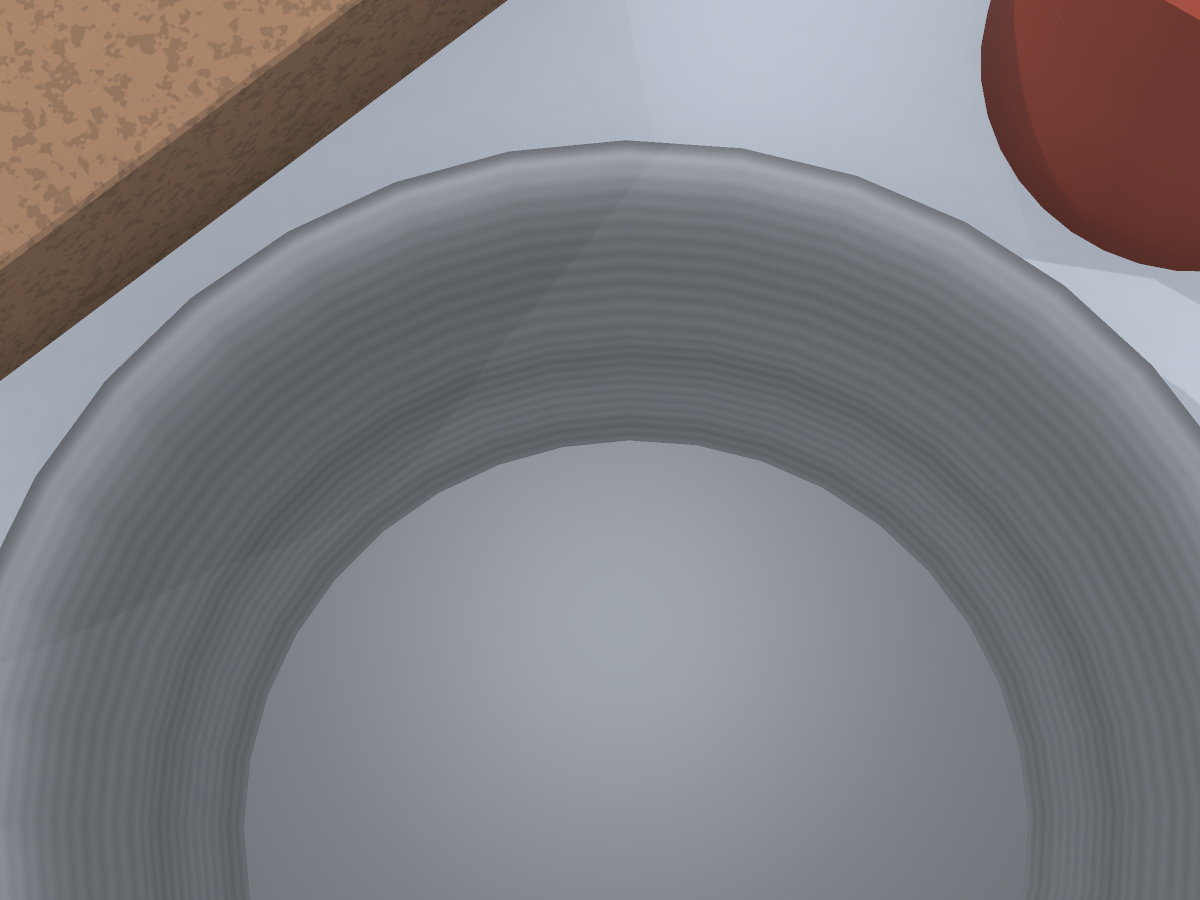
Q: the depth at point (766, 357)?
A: 24.3 inches.
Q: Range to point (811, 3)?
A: 25.2 inches.
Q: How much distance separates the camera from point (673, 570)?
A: 24.2 inches.
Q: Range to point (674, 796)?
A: 23.9 inches.
